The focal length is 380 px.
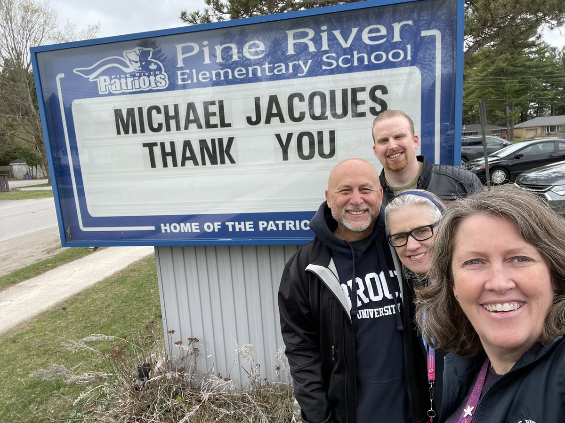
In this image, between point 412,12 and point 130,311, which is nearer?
point 412,12

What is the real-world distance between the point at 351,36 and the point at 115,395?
325 centimetres

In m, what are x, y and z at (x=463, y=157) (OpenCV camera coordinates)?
(7.73, -2.30, 16.11)

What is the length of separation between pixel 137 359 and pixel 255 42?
8.91ft

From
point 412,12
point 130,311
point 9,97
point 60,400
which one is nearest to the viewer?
point 412,12

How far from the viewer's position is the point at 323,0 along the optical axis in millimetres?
6195

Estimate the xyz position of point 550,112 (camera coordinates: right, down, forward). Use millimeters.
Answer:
(38535, -14336, 54344)

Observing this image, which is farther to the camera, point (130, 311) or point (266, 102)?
point (130, 311)

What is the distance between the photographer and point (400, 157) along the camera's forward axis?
6.64 feet

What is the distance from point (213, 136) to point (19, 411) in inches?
115

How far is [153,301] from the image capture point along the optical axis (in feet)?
17.9

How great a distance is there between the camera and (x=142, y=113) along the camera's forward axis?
2793 mm

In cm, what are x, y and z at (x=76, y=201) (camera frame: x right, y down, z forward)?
(-164, -8, 299)

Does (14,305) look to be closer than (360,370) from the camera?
No

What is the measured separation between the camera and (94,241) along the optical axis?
3.05 m

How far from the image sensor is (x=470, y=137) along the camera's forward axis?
18.5 meters

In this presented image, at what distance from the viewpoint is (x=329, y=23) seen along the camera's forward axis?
8.02 ft

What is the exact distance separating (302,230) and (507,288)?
177cm

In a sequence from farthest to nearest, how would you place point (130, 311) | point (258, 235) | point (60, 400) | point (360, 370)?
1. point (130, 311)
2. point (60, 400)
3. point (258, 235)
4. point (360, 370)

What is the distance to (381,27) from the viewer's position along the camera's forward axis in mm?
2387

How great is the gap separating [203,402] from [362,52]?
2756 millimetres

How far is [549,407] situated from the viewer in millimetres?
874

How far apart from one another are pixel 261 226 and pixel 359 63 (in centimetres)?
129
